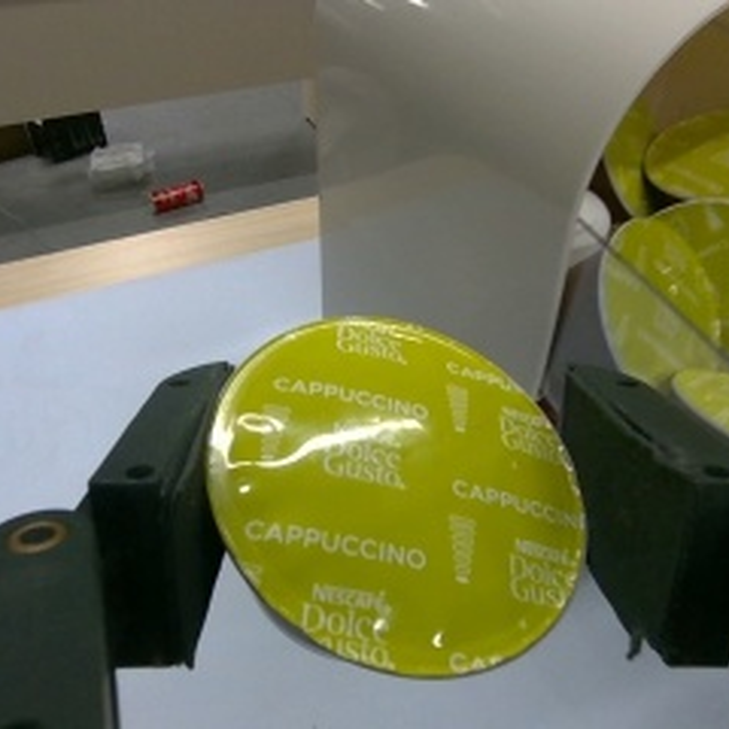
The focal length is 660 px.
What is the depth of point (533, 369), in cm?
19.0
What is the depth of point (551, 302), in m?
0.172
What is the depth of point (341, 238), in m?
0.290
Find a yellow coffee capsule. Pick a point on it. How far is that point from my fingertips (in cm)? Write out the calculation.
Where the fingertips would meet: at (403, 402), depth ≈ 11.2 cm
Yellow coffee capsule: at (393, 493), depth ≈ 8.4 cm
Forward = object depth - fingertip depth = 8.4 - 11.2 = -2.8 cm
Right of the fingertips ≈ -0.4 cm
Down from the fingertips ≈ 1.0 cm
Straight-line distance = √(forward² + right² + down²) = √((-2.8)² + (-0.4)² + 1.0²) = 3.0 cm
